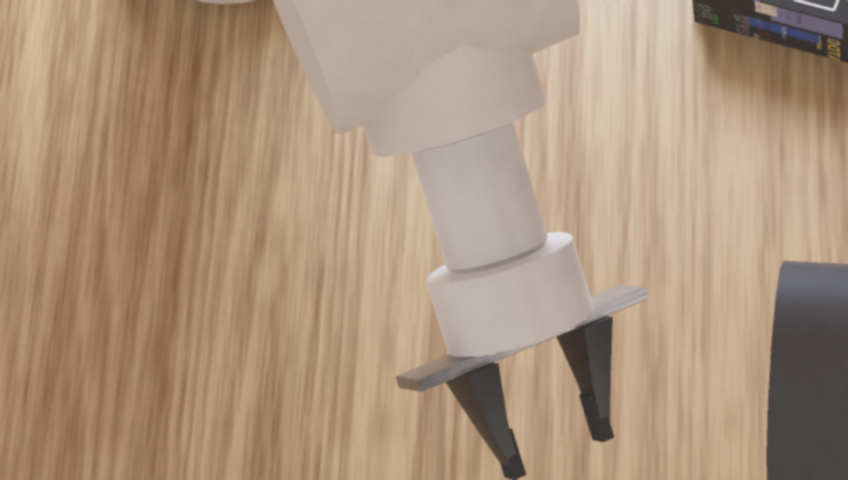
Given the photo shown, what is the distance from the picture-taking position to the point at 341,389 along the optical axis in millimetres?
1629

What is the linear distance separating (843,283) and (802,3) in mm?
591

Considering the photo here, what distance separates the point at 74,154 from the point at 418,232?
0.690 ft

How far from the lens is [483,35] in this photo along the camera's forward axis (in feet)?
4.194

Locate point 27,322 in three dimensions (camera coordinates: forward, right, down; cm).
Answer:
(167.6, -22.1, 4.6)

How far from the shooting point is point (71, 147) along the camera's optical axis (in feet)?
5.681

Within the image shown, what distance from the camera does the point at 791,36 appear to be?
5.546 ft

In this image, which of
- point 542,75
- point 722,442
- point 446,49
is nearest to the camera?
point 446,49

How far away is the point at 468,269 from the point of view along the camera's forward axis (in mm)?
1315

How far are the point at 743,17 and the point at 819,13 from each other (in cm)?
4.9

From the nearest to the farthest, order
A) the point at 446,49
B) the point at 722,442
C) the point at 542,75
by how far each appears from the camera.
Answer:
the point at 446,49
the point at 722,442
the point at 542,75

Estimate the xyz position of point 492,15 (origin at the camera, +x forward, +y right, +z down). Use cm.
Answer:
(127.3, 2.9, -9.5)

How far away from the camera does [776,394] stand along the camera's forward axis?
3.550 feet

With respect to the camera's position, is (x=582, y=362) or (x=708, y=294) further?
(x=708, y=294)

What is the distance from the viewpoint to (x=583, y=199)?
1669mm

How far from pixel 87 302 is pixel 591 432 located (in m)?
0.417

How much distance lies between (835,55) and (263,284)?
34.5 cm

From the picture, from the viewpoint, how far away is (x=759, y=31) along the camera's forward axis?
169.9cm

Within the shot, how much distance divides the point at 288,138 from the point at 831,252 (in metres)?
0.316

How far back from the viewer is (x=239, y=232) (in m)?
1.688

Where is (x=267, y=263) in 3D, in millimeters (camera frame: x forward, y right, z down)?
(1675, -87, 13)

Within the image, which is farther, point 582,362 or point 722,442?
point 722,442

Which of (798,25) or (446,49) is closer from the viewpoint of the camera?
(446,49)
